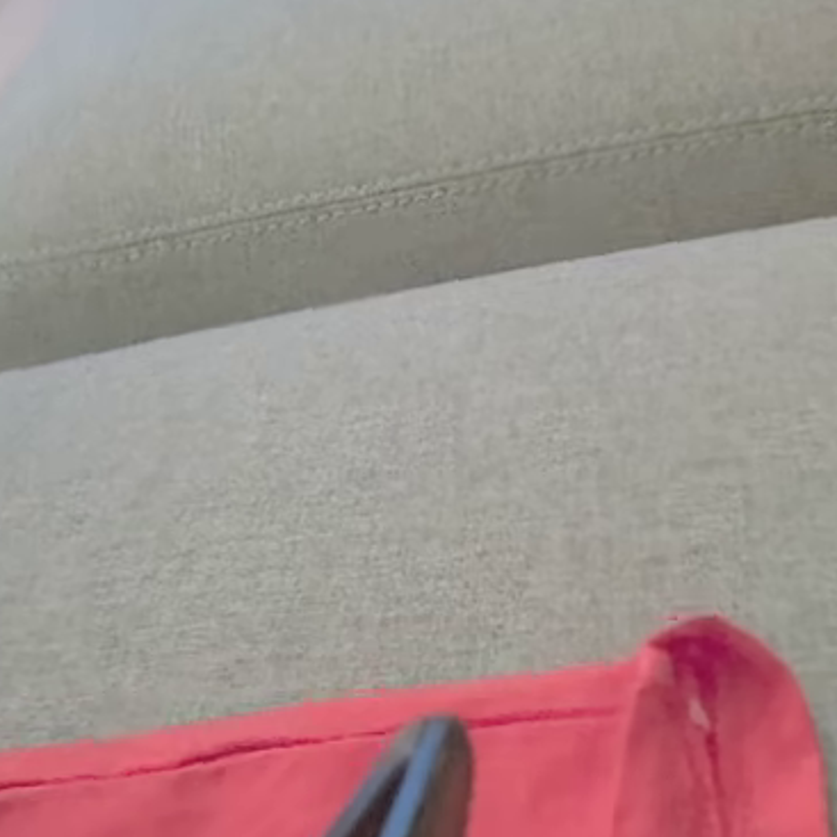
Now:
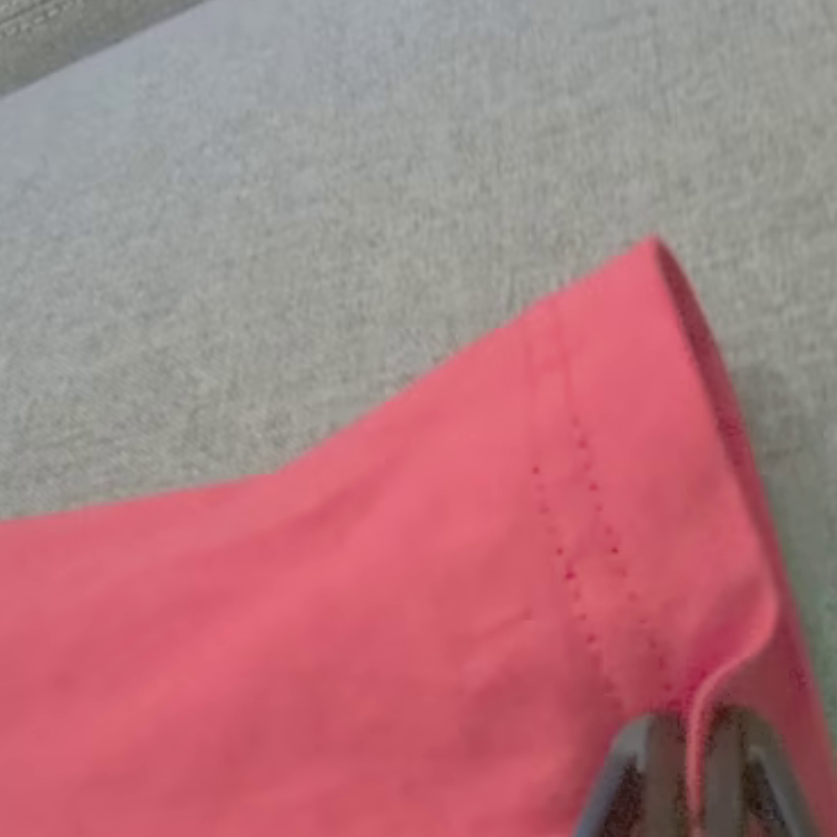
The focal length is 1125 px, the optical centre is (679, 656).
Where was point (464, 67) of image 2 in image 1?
[575, 474]
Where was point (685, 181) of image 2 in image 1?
[770, 633]
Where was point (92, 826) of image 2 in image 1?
out of view
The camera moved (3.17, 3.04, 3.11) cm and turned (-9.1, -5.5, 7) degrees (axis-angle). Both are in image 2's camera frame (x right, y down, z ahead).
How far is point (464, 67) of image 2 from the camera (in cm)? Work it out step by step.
Match in image 1: (575, 474)
Lens distortion: small
With the camera's turn undone = (575, 474) rotated by (9.1, 5.5, -7) degrees = (648, 294)
Parallax in y = 294 - 67 = 227 px
Pixels from centre = 294 - 656 = -362 px
Depth = (focal length · move down - pixels from centre · move ahead) / parallax = (1125 · 3.04 - (-362) · 3.11) / 227 = (3420 - (-1125.82)) / 227 = 4545.82 / 227 = 20.0 cm
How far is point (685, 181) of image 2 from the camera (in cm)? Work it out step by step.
Match in image 1: (770, 633)
Lens distortion: small
With the camera's turn undone = (770, 633) rotated by (9.1, 5.5, -7) degrees = (868, 433)
Parallax in y = 433 - 181 = 252 px
Pixels from centre = 433 - 656 = -223 px
Depth = (focal length · move down - pixels from centre · move ahead) / parallax = (1125 · 3.04 - (-223) · 3.11) / 252 = (3420 - (-693.53)) / 252 = 4113.53 / 252 = 16.3 cm
